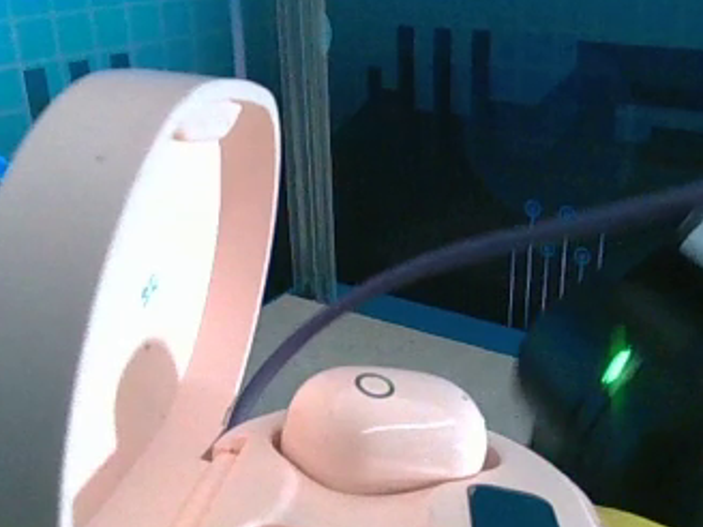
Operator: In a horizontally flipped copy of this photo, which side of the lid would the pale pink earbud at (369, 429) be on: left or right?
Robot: left
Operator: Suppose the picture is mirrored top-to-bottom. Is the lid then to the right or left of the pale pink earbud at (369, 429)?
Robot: left
